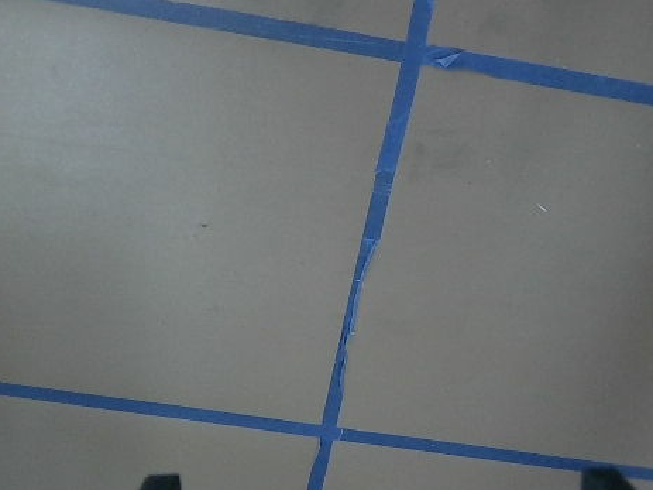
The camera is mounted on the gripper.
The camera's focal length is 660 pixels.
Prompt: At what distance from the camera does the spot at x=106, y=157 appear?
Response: 34.1 cm

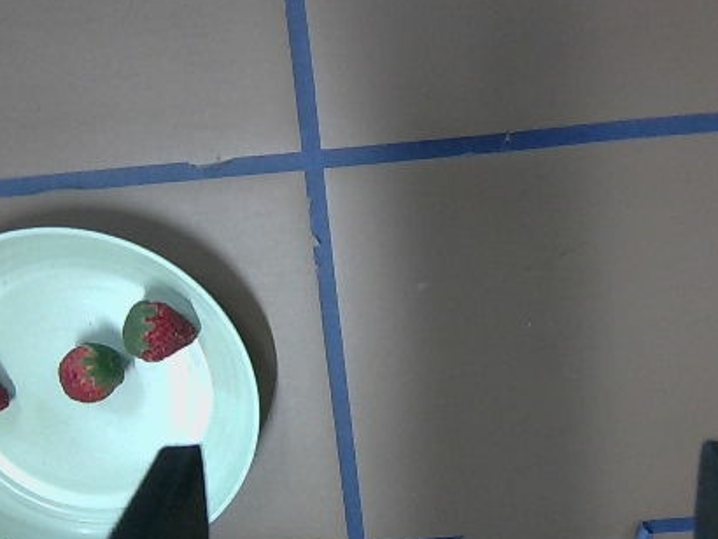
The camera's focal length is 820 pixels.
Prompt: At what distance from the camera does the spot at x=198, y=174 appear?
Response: 42.2 cm

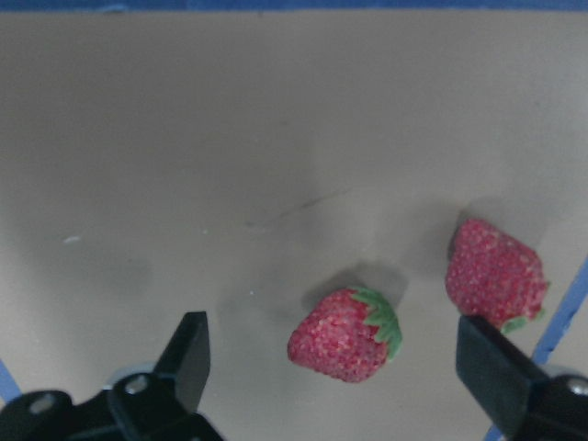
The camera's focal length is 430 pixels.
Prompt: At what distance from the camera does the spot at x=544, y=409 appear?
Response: 9.0 cm

